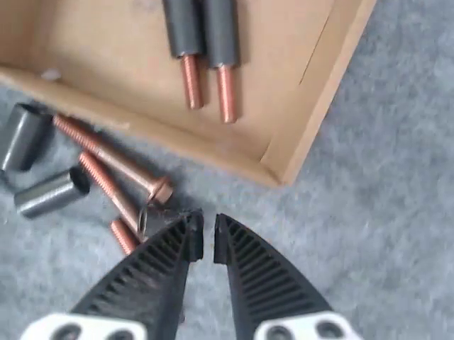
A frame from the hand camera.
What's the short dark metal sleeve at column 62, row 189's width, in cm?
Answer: 1.7 cm
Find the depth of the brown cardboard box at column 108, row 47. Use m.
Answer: 0.173 m
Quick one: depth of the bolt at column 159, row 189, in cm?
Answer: 17.8 cm
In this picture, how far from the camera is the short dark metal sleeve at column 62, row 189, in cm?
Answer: 17.4 cm
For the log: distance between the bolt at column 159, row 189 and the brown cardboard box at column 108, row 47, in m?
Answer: 0.082 m
